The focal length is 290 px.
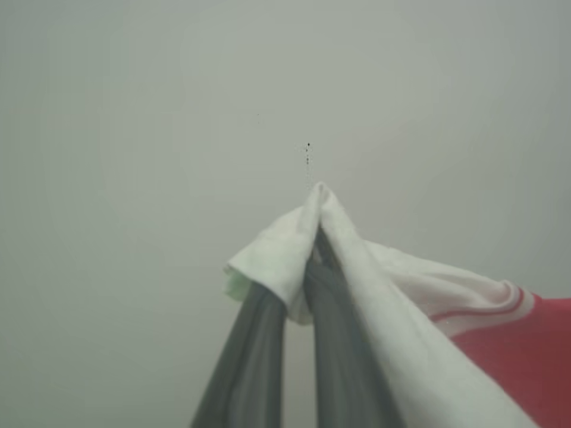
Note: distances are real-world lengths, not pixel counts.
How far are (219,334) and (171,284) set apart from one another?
11.2cm

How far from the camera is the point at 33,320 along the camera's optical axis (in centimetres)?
46.2

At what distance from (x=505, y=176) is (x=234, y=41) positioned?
0.582 metres

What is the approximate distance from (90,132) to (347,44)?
459mm

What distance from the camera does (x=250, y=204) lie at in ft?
1.625

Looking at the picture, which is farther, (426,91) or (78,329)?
(426,91)

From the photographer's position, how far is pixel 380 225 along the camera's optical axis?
20.48 inches

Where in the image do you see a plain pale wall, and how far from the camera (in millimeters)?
(112,119), 476 millimeters

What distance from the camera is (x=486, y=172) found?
21.33 inches

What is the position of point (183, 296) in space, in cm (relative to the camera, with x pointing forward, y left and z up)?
(47.9, 16.0, -13.0)

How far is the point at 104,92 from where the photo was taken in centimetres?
47.5

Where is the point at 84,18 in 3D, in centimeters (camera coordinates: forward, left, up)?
(47.2, 32.5, 31.6)

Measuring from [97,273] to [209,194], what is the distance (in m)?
0.205

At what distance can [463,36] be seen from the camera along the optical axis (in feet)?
1.770

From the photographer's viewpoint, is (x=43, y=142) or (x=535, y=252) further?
(x=535, y=252)

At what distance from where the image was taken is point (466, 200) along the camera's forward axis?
538mm

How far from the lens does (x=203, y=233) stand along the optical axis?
48.6 cm
